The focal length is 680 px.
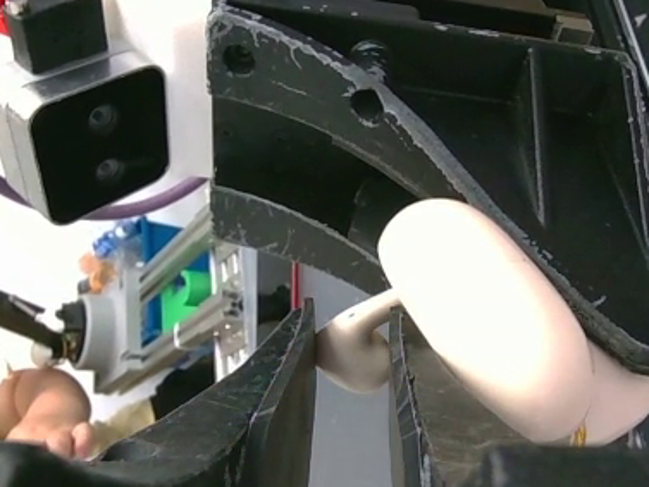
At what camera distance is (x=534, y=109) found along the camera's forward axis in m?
0.155

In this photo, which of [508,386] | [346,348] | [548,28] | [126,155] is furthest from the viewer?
[126,155]

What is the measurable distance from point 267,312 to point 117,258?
1478mm

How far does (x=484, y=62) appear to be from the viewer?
0.163 meters

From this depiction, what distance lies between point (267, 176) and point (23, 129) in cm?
6.2

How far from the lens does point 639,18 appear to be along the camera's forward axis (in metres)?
0.412

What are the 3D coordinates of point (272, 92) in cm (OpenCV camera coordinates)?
(-1.2, -3.6, 16.0)

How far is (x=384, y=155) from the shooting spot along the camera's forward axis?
0.500 ft

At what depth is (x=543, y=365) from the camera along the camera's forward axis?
0.104 m

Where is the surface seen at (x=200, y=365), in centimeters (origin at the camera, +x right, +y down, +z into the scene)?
(-17.4, 17.3, 97.7)

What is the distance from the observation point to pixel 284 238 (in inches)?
7.45

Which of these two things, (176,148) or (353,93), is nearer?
(353,93)

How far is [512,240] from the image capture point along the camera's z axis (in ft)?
0.411

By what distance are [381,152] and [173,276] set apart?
834mm

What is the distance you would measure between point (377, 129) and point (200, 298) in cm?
75.9

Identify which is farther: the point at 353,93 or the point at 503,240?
the point at 353,93

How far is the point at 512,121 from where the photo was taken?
164mm

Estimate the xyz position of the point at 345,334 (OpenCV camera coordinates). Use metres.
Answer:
(0.004, 0.018, 0.131)

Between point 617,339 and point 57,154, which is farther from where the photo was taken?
point 57,154

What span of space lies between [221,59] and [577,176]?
86mm

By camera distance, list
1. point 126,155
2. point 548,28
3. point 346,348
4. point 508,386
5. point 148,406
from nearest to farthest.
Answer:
point 508,386
point 346,348
point 548,28
point 126,155
point 148,406

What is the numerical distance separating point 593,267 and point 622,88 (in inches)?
2.11

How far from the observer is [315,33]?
0.159 meters
